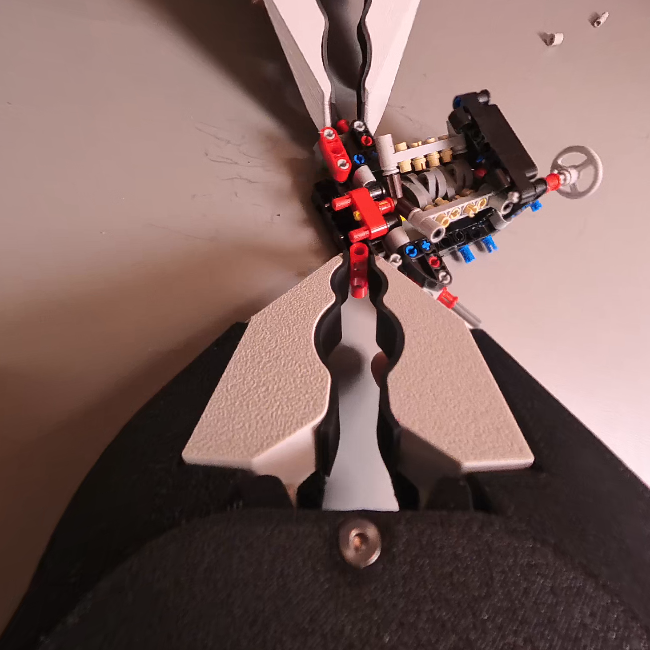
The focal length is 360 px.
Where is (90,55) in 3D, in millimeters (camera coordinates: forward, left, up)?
(173, 111, 131)

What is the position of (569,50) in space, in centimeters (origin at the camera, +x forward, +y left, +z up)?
(22.3, -17.9, 20.2)

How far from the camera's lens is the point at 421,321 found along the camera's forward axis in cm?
9.5

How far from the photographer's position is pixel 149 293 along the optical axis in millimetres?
155

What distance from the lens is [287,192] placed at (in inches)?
6.78

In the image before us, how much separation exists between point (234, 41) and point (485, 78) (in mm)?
154

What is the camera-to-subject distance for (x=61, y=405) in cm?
14.4

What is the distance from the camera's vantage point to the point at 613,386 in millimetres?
174

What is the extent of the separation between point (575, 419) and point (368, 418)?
9.5 centimetres

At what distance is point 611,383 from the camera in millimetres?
175

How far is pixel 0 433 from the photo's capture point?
14.0cm

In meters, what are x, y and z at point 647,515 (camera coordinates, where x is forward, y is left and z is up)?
(0.162, -0.152, -0.088)

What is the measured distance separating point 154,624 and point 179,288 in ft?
0.416

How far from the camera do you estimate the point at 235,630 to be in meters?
0.047

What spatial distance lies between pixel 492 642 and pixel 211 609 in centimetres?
3.3

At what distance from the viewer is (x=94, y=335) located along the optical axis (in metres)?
0.150

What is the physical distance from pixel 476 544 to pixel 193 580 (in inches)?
1.48
